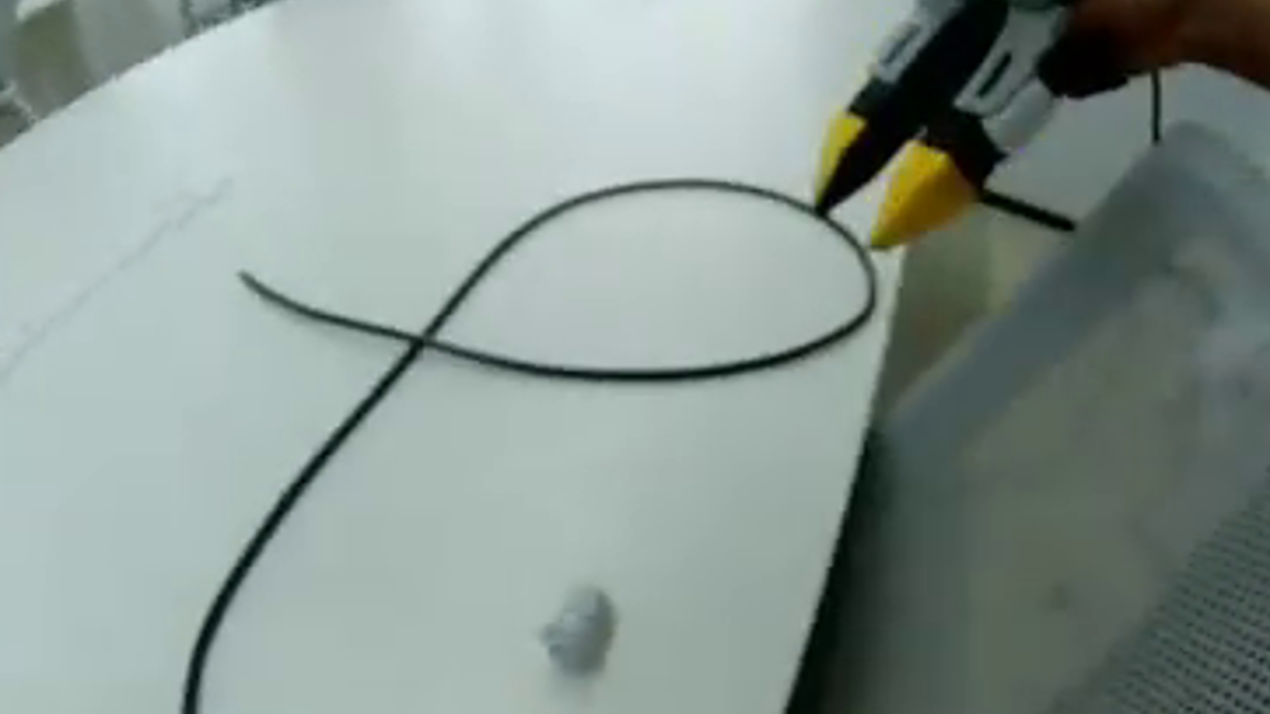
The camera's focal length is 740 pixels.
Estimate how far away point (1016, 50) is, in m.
0.24
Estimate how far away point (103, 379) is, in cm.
36.8
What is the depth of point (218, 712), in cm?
25.4
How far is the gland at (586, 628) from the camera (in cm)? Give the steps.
Real span ≈ 3.7 cm
Edge pixels: (556, 670), (608, 599)
Span in the image = √((608 - 556)² + (670 - 599)²) = 88 px
Depth = focal length · real span / span in the image = 740 · 3.7 / 88 = 31.1 cm
